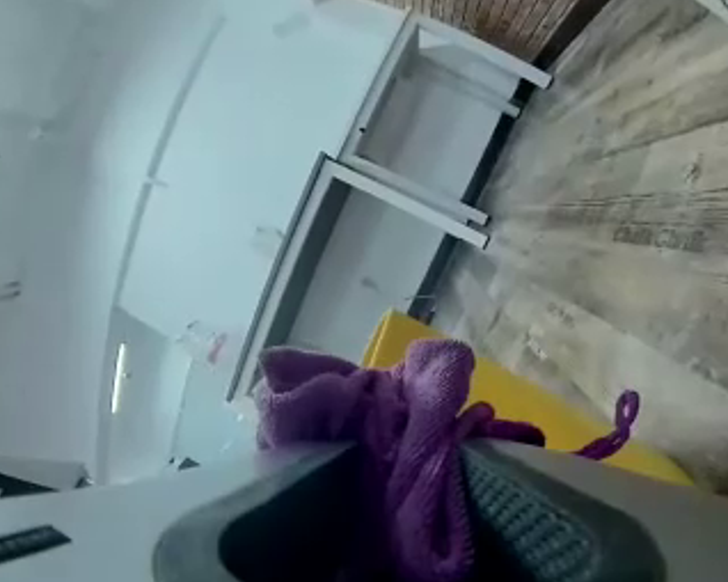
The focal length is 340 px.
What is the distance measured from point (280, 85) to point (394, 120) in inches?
29.81

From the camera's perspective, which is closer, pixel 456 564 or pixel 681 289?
pixel 456 564

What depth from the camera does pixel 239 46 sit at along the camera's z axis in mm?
1953

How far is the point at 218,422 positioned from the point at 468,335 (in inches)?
108.30

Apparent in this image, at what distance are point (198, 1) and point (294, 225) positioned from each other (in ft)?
6.83

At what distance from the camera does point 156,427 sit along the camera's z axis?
121.27 inches

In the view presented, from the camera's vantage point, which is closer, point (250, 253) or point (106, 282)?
point (250, 253)

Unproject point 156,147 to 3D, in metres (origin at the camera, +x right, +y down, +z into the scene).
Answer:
(-1.478, -0.976, 2.183)

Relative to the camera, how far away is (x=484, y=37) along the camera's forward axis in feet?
5.02

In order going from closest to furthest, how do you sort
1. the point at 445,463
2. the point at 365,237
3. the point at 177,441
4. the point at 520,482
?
the point at 520,482, the point at 445,463, the point at 365,237, the point at 177,441

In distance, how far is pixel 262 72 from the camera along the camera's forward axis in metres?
1.96

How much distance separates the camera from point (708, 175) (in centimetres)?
28.1

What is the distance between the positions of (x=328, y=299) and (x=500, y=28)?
1.83 m

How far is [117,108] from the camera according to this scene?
85.34 inches

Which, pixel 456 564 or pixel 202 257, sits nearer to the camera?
pixel 456 564

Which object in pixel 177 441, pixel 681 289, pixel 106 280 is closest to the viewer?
pixel 681 289

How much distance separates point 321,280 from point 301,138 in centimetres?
88.4

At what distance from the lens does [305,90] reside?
192.6cm

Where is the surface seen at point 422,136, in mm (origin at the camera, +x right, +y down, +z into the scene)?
(332, -917, 1913)

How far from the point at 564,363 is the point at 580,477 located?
0.49 metres

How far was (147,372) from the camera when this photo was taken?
113.54 inches

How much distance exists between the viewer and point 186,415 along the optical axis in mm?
3018

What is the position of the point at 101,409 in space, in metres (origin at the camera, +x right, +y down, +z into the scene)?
(-2.437, 1.095, 2.811)
